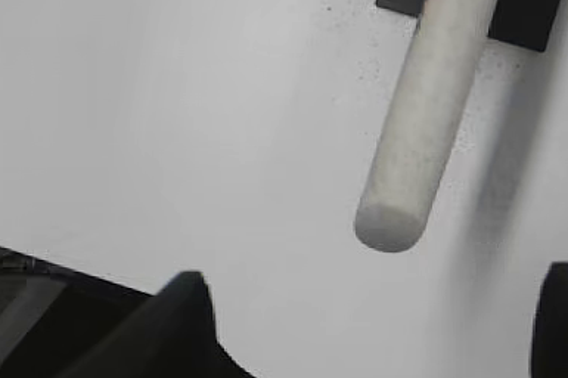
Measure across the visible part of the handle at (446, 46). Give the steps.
Physical size ≈ 1.7 cm
Edge pixels: (414, 36), (478, 56)
Size in the image = √((478 − 414)² + (56 − 36)²) = 67 px
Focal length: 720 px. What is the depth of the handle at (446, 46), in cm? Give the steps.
Distance = focal length × physical size ÷ size in the image = 720 × 1.7 ÷ 67 = 18.3 cm
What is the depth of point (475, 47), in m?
0.183
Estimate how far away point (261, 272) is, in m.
0.343
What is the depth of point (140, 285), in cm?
34.9
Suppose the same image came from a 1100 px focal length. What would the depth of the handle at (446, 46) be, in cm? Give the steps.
Distance = focal length × physical size ÷ size in the image = 1100 × 1.7 ÷ 67 = 27.9 cm
